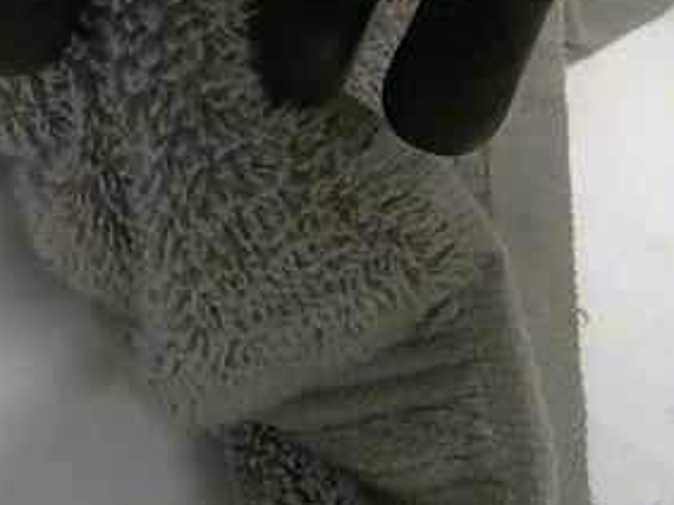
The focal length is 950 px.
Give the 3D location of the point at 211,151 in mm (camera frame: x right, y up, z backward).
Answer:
(-16, 13, -123)

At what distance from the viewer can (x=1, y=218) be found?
0.505 feet

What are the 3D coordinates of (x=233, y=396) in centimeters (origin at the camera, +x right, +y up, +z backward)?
(-1.4, -1.9, -13.1)

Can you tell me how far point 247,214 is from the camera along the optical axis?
0.127 meters

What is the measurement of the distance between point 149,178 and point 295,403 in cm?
3.7

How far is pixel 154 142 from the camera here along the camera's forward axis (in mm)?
121

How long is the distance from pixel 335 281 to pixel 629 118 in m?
0.178

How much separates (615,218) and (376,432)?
0.132 meters

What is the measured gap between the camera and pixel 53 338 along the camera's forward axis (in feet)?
0.473

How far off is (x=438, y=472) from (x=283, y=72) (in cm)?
5.5

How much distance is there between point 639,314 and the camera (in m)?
0.220

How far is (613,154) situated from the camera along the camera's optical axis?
0.867 ft

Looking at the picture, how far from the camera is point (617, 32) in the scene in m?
0.319

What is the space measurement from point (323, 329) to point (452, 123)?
3.2cm

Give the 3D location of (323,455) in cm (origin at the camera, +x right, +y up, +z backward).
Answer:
(-0.2, -2.7, -13.4)

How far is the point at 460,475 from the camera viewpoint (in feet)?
0.419

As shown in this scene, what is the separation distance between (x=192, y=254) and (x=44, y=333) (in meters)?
0.033

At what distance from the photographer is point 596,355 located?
205 mm
